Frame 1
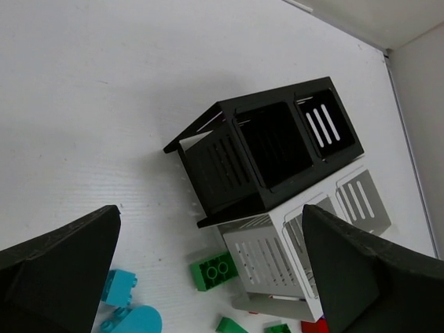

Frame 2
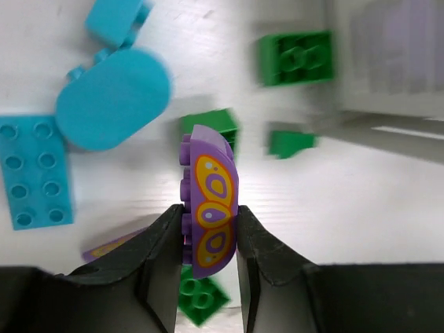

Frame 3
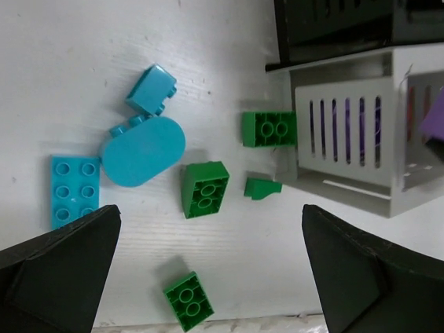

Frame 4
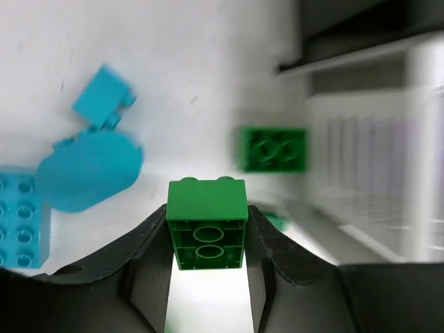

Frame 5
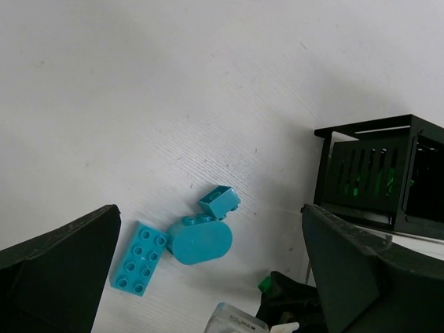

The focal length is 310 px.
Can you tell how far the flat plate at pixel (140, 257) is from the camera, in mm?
284
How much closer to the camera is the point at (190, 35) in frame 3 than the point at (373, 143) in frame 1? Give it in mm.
400
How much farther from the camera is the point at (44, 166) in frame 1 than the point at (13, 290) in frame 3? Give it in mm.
230
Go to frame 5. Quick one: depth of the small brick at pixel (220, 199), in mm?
306
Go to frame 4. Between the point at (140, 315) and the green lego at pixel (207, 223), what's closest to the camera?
point at (140, 315)
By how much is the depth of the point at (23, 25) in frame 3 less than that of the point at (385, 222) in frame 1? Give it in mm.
173
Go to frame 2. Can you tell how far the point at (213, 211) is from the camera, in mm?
129
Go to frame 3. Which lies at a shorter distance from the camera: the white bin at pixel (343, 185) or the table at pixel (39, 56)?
table
